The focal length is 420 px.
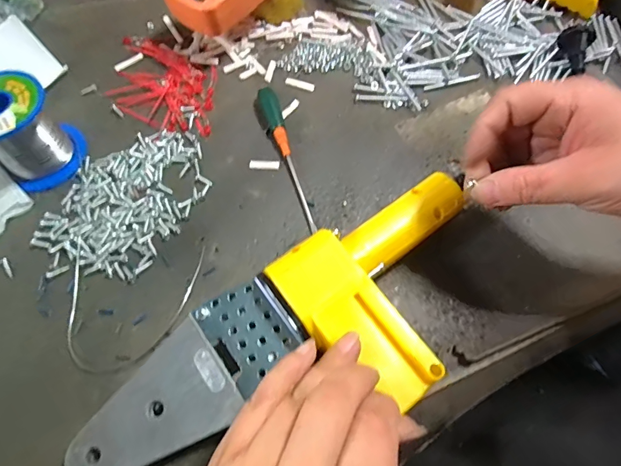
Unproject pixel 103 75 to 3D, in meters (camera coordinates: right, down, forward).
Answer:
(-0.194, -0.148, 0.384)

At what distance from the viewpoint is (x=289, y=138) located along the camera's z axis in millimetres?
356

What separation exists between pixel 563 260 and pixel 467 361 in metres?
0.115

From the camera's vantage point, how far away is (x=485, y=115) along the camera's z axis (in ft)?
0.732

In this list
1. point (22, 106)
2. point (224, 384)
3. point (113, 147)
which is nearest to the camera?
point (224, 384)

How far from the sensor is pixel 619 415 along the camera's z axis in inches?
8.01

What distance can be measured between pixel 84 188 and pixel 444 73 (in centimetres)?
33.4

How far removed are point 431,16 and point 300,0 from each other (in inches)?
5.64

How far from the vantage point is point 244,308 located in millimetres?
261

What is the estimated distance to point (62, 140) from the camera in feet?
1.120

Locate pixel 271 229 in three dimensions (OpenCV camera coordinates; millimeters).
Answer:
(-30, -4, 317)

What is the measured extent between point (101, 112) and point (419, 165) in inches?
11.11

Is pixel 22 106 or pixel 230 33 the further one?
pixel 230 33

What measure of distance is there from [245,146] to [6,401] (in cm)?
23.4

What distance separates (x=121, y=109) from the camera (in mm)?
366

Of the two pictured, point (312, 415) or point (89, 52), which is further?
point (89, 52)

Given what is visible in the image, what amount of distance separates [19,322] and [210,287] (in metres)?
0.125

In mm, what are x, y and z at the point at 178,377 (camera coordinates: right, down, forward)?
(-76, 82, 247)

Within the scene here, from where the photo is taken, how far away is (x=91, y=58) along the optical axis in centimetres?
39.3

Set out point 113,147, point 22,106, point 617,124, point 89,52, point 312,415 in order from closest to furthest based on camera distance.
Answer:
point 312,415 → point 617,124 → point 22,106 → point 113,147 → point 89,52

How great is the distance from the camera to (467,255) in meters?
0.310

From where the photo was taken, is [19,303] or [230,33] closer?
[19,303]

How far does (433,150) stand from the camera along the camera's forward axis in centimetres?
34.8
